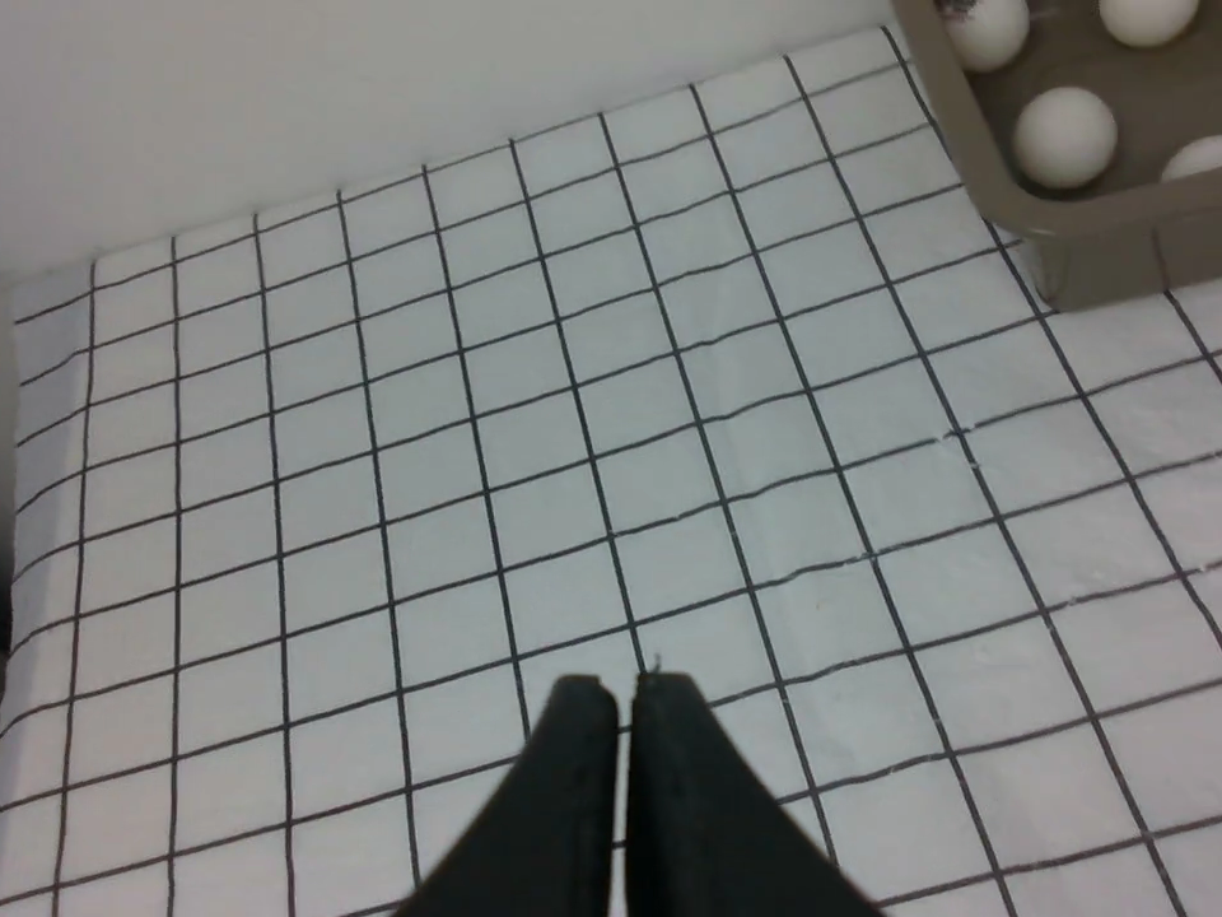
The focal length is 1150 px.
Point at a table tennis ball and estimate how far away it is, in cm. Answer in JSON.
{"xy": [1064, 142], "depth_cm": 45.7}
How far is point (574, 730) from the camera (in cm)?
10.1
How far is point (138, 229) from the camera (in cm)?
60.6
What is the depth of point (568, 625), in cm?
44.1
